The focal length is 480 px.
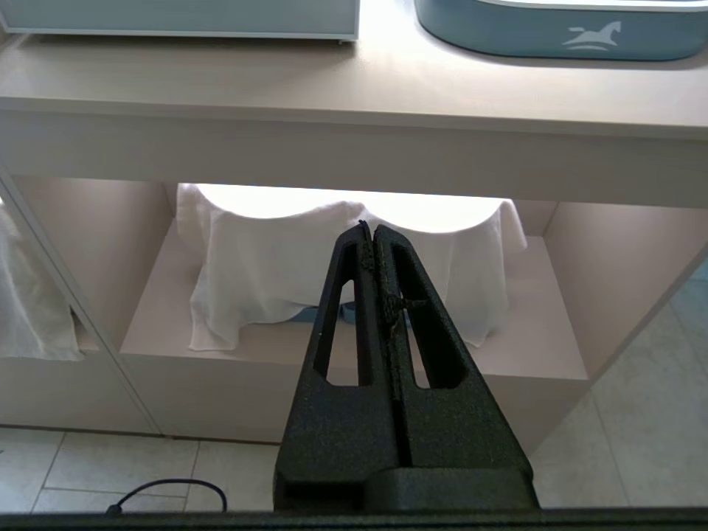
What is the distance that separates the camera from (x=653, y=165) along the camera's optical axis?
494mm

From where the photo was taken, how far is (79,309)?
2.377 feet

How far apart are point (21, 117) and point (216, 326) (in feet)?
1.49

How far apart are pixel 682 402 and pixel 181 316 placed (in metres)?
1.26

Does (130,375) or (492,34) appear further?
(130,375)

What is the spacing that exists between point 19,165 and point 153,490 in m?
0.81

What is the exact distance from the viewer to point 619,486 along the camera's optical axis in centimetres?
114.1

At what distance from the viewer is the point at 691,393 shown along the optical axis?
1296mm

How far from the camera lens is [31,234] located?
60.6 cm

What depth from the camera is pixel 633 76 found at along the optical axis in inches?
20.13

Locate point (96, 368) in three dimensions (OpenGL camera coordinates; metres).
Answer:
(-0.475, -0.190, -0.866)

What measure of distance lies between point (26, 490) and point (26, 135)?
3.060ft

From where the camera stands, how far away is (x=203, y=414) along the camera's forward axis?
100.5cm

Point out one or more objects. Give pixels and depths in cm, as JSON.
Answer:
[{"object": "floor", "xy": [692, 383], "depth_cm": 131.4}]

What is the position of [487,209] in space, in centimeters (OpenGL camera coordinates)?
(19.9, 8.4, -73.0)

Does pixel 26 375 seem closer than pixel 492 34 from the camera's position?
No

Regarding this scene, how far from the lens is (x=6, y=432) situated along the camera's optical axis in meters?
1.10

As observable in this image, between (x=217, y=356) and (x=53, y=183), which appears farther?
(x=217, y=356)
